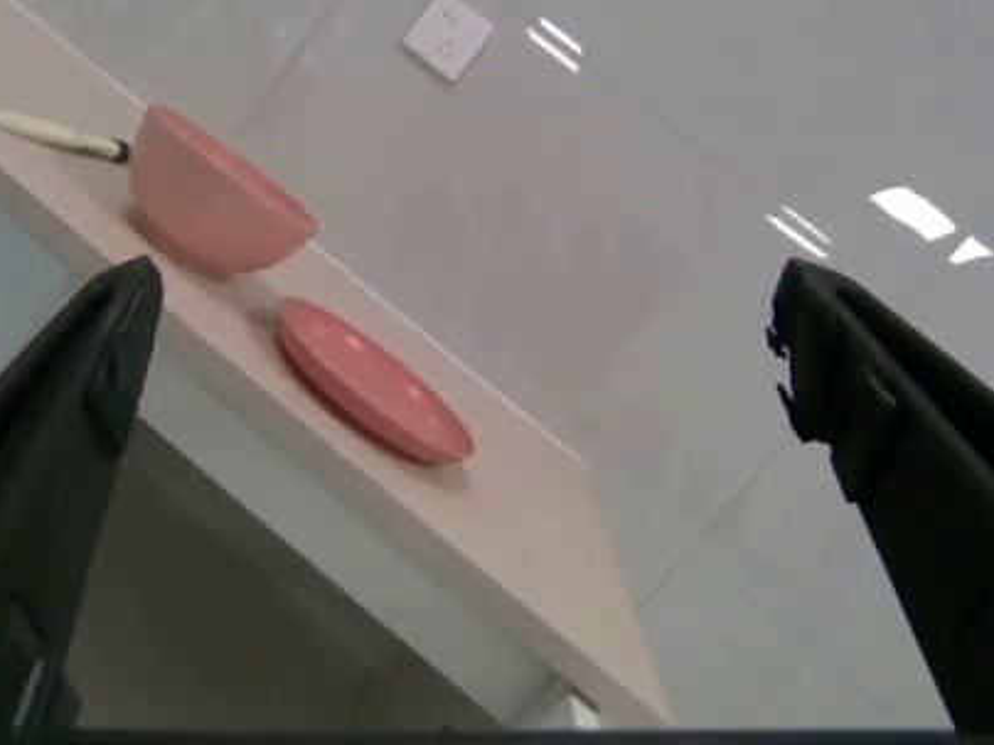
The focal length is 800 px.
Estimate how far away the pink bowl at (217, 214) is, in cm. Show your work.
Actual span ≈ 12.0 cm
Edges: (133, 147), (275, 261)
Span in the image = √((275 − 133)² + (261 − 147)²) = 182 px
Depth = focal length × actual span ÷ span in the image = 800 × 12.0 ÷ 182 = 52.7 cm
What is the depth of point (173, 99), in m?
1.085
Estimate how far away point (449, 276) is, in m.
1.026
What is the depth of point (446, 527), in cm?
43.3
